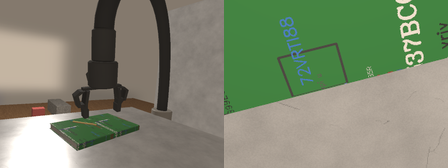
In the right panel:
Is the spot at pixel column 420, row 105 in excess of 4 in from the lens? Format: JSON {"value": true}
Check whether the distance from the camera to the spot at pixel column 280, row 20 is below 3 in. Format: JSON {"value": false}
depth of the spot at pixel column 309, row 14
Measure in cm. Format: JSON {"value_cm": 13.4}
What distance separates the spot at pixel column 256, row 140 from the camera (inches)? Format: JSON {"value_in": 7.2}
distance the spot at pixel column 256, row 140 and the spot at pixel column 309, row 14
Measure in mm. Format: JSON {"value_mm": 86}
